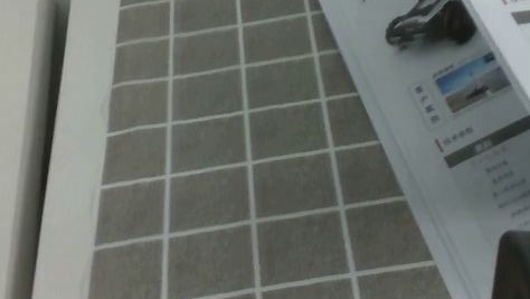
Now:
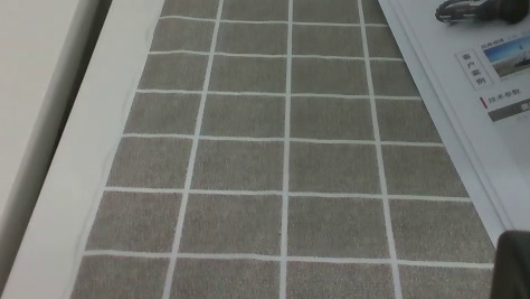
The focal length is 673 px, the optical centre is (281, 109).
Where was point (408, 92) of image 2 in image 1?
[366, 136]
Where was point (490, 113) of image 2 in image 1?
[446, 158]
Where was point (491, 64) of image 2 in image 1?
[443, 97]
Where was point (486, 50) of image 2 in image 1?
[438, 80]
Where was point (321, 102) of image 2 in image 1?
[282, 167]
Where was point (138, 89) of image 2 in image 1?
[102, 185]
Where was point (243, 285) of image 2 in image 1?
out of view
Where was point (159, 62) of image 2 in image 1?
[118, 145]
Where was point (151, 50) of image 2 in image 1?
[109, 132]
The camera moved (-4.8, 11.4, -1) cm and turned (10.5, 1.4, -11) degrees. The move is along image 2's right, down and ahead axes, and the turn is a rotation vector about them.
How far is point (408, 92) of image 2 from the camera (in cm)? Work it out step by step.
Same point in image 1: (366, 136)
Lens distortion: small
Corrected for the turn = (366, 136) rotated by (-10.5, -1.4, 11) degrees = (333, 276)
Disparity in y = 276 - 92 = 184 px
Pixels from centre = 276 - 109 = 167 px
Depth = (focal length * move down - pixels from centre * move ahead) / disparity = (673 * 11.4 - 167 * (-1)) / 184 = (7672.2 - (-167)) / 184 = 7839.2 / 184 = 42.6 cm
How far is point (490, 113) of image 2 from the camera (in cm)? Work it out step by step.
Same point in image 1: (446, 158)
Lens distortion: small
Corrected for the turn = (446, 158) rotated by (-10.5, -1.4, 11) degrees = (409, 314)
Disparity in y = 314 - 113 = 201 px
Pixels from centre = 314 - 109 = 205 px
Depth = (focal length * move down - pixels from centre * move ahead) / disparity = (673 * 11.4 - 205 * (-1)) / 201 = (7672.2 - (-205)) / 201 = 7877.2 / 201 = 39.2 cm
